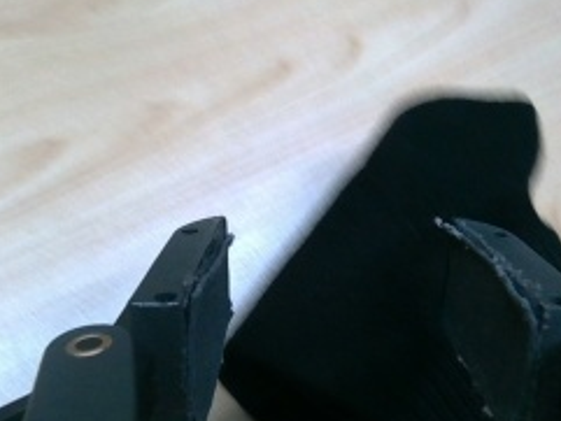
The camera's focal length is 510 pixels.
For pixel (469, 408) versus pixel (264, 26), closer to the camera is pixel (469, 408).
For pixel (396, 173) versus pixel (366, 408), closer to the camera is pixel (366, 408).
For pixel (292, 222) versus pixel (199, 322), closer to the camera is pixel (199, 322).
The distance between the lens and pixel (413, 354) is 12 cm.
Pixel (413, 354) lies at a distance from pixel (199, 322) of about 6 cm.
Going straight from pixel (469, 408) to pixel (264, 26) covers 15 cm.
